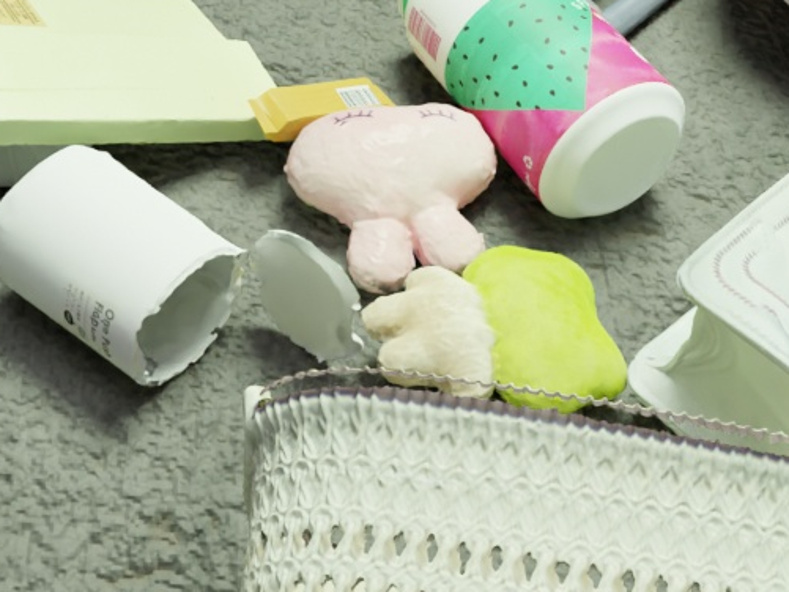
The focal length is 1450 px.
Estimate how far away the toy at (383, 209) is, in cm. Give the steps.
Opposite edges: (284, 174), (495, 174)
True size ≈ 10.7 cm
Apparent size = 495 − 284 = 211 px
Depth = focal length × true size ÷ apparent size = 1450 × 10.7 ÷ 211 = 73.5 cm
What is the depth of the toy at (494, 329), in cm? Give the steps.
Opposite edges: (362, 315), (624, 359)
True size ≈ 12.3 cm
Apparent size = √((624 − 362)² + (359 − 315)²) = 266 px
Depth = focal length × true size ÷ apparent size = 1450 × 12.3 ÷ 266 = 67.0 cm
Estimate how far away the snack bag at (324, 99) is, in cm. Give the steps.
Opposite edges: (258, 124), (374, 82)
True size ≈ 6.6 cm
Apparent size = √((374 − 258)² + (124 − 82)²) = 123 px
Depth = focal length × true size ÷ apparent size = 1450 × 6.6 ÷ 123 = 77.8 cm
